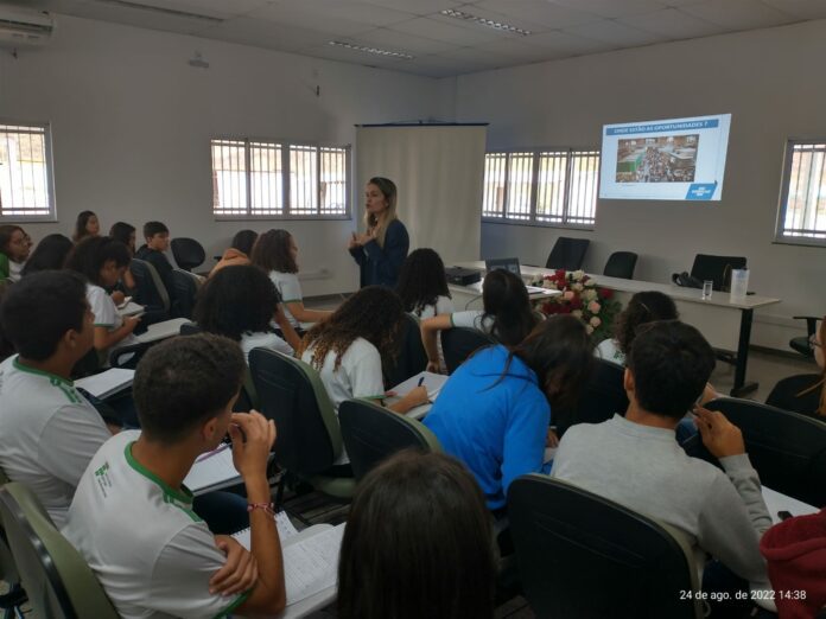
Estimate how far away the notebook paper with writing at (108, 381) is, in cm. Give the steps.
Opposite edges: (80, 388), (134, 370)
True size ≈ 23.0 cm
Size in pixels = √((134 − 80)² + (388 − 370)²) = 57 px
Focal length ≈ 600 px
Distance = focal length × true size ÷ size in pixels = 600 × 23.0 ÷ 57 = 242.1 cm
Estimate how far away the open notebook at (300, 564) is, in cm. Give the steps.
Opposite edges: (233, 535), (342, 534)
True size ≈ 24.6 cm
Size in pixels = √((342 − 233)² + (535 − 534)²) = 109 px
Distance = focal length × true size ÷ size in pixels = 600 × 24.6 ÷ 109 = 135.4 cm
